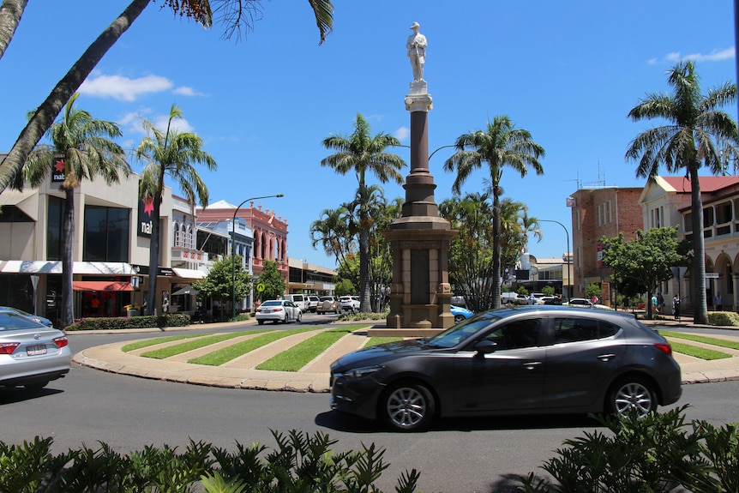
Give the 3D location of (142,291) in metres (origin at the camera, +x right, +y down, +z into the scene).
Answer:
(-14.91, 2.99, 38.00)

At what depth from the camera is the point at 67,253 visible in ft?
91.0

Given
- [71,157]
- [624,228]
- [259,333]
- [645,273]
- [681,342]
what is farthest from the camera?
[624,228]

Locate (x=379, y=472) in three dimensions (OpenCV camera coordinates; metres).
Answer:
(0.06, 1.36, 3.46)

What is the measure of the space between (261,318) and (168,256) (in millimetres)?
10432

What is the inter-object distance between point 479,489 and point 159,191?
2783 cm

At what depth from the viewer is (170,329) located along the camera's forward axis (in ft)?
101

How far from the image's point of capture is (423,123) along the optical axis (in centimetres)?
1886

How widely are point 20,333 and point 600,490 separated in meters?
8.82

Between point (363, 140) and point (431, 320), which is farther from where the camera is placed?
point (363, 140)

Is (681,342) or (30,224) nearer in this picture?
(681,342)

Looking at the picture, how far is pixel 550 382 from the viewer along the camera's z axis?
6.98 m

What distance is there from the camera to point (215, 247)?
52219mm

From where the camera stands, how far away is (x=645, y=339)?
7297 millimetres

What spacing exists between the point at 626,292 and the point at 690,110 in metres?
11.8

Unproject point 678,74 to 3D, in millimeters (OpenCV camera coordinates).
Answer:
(14340, -7996, 26812)

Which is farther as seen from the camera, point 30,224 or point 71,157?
point 30,224

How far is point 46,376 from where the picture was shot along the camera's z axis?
9266 mm

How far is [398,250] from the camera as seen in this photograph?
17.7 meters

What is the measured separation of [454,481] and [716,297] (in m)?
38.6

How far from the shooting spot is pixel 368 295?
3316 cm

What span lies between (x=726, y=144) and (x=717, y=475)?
2705cm

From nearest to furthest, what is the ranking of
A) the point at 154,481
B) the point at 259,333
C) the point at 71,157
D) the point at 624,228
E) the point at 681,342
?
1. the point at 154,481
2. the point at 681,342
3. the point at 259,333
4. the point at 71,157
5. the point at 624,228
